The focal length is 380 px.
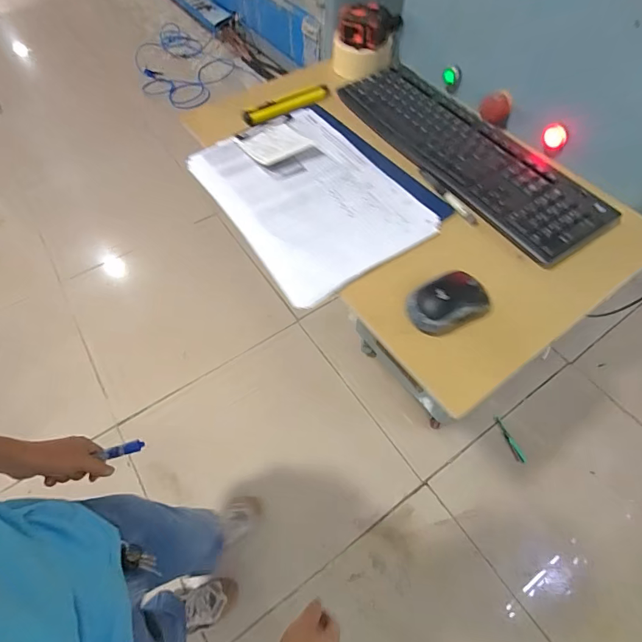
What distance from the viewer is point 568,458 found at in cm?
132.5

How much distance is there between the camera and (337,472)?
4.520 feet

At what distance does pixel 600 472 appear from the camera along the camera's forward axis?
1.28 meters

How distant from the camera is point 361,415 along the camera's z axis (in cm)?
146.4

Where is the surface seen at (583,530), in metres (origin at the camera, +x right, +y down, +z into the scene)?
(0.842, 0.674, 1.221)

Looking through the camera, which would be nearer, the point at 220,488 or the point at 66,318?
the point at 220,488

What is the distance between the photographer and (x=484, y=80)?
0.65m

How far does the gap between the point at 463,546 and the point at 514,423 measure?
46.7cm

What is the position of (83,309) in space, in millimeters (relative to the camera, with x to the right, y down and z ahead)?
(-1183, -59, 1896)

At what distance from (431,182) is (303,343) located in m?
1.12

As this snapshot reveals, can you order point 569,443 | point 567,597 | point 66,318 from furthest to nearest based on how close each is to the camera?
1. point 66,318
2. point 569,443
3. point 567,597

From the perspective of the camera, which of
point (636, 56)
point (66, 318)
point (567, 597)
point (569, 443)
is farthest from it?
point (66, 318)

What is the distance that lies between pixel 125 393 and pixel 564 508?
1.65 m

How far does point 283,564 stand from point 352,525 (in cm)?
24.8

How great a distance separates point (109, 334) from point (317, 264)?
5.526ft

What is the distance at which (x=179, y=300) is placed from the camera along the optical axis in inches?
75.73

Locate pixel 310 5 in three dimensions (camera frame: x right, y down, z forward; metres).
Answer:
(-0.052, -1.619, 1.949)

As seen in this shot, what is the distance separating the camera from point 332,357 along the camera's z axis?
154.5 cm

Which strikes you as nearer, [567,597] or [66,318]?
[567,597]

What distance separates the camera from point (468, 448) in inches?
53.61

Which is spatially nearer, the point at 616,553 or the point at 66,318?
the point at 616,553

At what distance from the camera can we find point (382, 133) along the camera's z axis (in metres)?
0.57

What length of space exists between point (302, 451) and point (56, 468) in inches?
38.65
